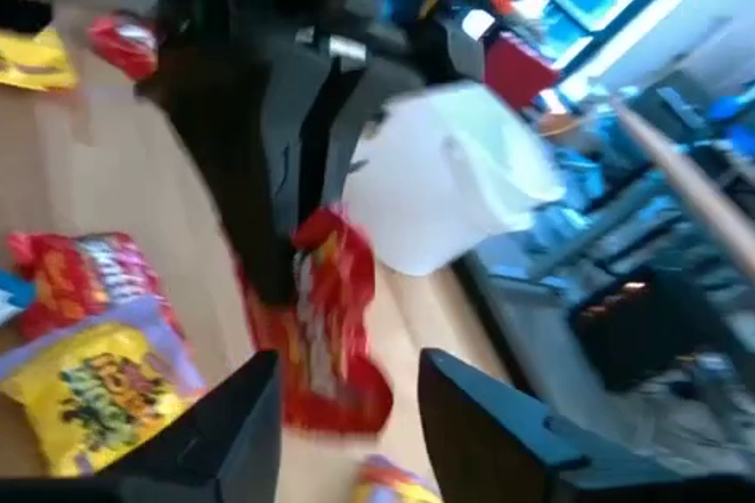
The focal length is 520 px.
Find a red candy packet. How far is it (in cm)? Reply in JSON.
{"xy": [339, 398], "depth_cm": 15.2}
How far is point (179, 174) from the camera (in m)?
0.33
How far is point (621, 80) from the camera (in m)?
4.72
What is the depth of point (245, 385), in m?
0.08
